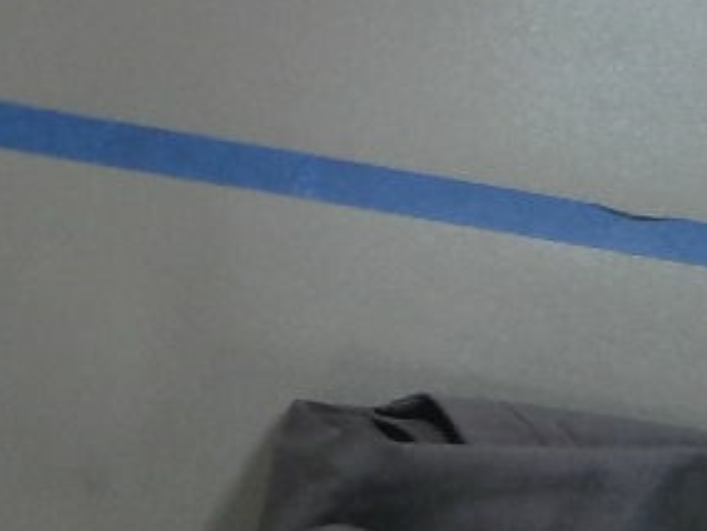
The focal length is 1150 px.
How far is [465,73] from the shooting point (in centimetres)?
25.4

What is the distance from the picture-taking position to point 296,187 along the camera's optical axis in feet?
0.789

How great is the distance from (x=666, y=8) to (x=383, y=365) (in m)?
0.110

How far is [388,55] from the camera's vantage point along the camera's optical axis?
0.828 feet

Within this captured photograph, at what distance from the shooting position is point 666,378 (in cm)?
24.2

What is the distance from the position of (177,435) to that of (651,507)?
0.299ft

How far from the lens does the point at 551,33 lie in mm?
261

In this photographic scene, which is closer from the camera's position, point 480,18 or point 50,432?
point 50,432

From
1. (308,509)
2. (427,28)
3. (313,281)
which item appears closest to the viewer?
(308,509)

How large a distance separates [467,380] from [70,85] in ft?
0.335

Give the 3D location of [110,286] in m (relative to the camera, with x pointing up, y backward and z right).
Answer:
(-0.004, -0.229, -0.048)

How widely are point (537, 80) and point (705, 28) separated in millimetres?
45

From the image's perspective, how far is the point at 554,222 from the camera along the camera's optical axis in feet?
0.812

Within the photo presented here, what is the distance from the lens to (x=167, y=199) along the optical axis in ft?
0.773

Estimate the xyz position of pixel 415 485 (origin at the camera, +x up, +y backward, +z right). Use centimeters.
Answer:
(-4.0, -21.3, 1.1)

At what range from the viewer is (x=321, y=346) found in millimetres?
232

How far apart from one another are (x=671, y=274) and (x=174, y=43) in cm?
11.7

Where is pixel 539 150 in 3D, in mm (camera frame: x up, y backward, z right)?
(25, -252, 41)

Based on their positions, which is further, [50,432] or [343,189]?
[343,189]

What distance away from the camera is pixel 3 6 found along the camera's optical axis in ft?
0.790

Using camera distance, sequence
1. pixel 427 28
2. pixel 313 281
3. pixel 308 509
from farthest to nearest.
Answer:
pixel 427 28 → pixel 313 281 → pixel 308 509

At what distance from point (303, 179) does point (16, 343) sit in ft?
0.218

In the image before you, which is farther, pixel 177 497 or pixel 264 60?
pixel 264 60
